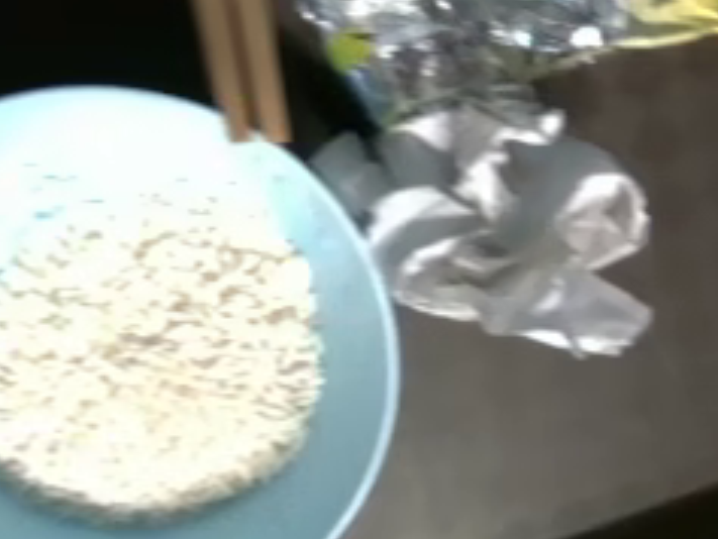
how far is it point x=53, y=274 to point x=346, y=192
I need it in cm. The distance is about 7.4cm.
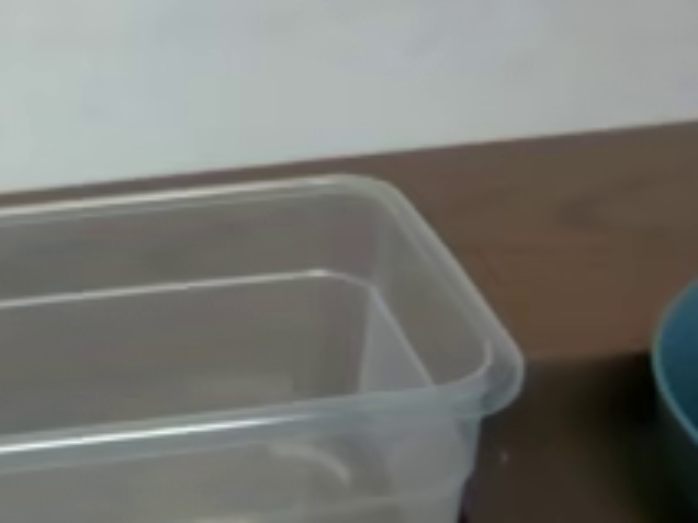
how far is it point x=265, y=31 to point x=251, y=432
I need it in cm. The distance is about 37.8cm.
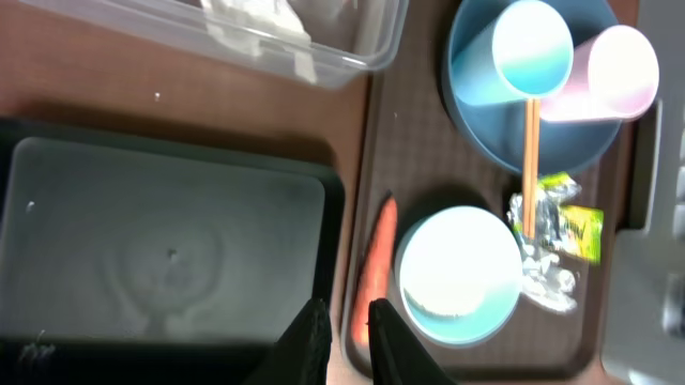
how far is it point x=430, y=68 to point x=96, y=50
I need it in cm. The distance is about 29.5cm.
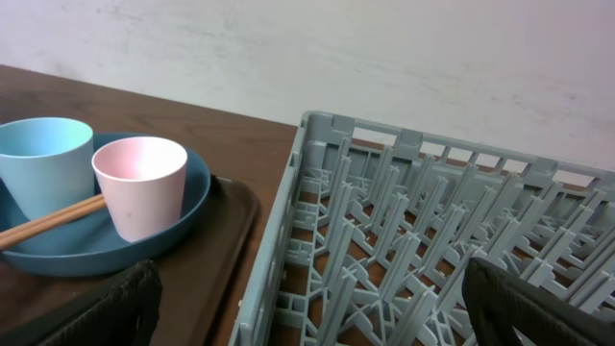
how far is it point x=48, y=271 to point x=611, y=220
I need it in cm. The distance is about 62.8cm.
